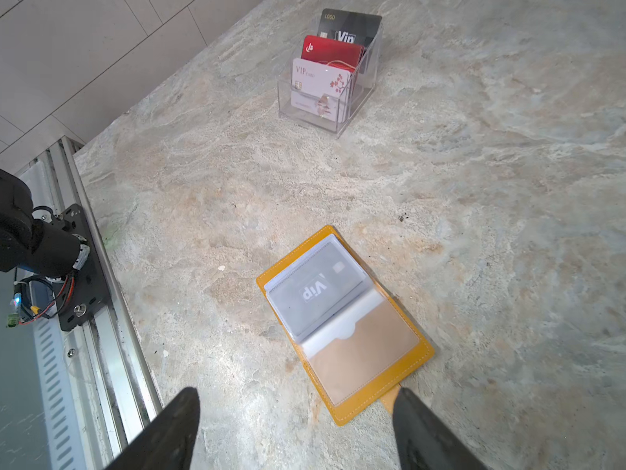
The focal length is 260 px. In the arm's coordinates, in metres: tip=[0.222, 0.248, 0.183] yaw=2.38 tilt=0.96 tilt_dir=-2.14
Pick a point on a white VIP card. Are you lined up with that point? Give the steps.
White VIP card: pixel (323, 82)
Where the gripper would land, going straight down: (335, 398)
Error right in the picture ≈ 0.016 m (measured in the arm's xy plane; from this camera angle, the point appears left of the landing spot)
Error up in the picture ≈ 0.340 m
Picture right, in the arm's axes = (cos(yaw), sin(yaw)) = (cos(2.38), sin(2.38)) = (-0.724, 0.690)
Picture up, in the arm's axes = (-sin(yaw), cos(yaw)) = (-0.690, -0.724)
Move = error right × picture right + error up × picture up = 0.016 × (-0.724, 0.690) + 0.340 × (-0.690, -0.724) = (-0.246, -0.235) m
New position = tip + move = (0.222, 0.248) + (-0.246, -0.235) = (-0.024, 0.013) m
Length of the move = √((-0.246)² + (-0.235)²) = 0.340 m
Lined up (within 0.02 m)? 0.340 ≥ 0.02, so no
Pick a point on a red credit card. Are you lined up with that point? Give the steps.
Red credit card: pixel (333, 53)
Where the gripper would land, going straight down: (335, 398)
Error right in the picture ≈ 0.033 m
Error up in the picture ≈ 0.366 m
Picture right, in the arm's axes = (cos(yaw), sin(yaw)) = (cos(2.38), sin(2.38)) = (-0.724, 0.690)
Picture up, in the arm's axes = (-sin(yaw), cos(yaw)) = (-0.690, -0.724)
Move = error right × picture right + error up × picture up = 0.033 × (-0.724, 0.690) + 0.366 × (-0.690, -0.724) = (-0.276, -0.242) m
New position = tip + move = (0.222, 0.248) + (-0.276, -0.242) = (-0.054, 0.006) m
Length of the move = √((-0.276)² + (-0.242)²) = 0.367 m
Lined up (within 0.02 m)? 0.367 ≥ 0.02, so no
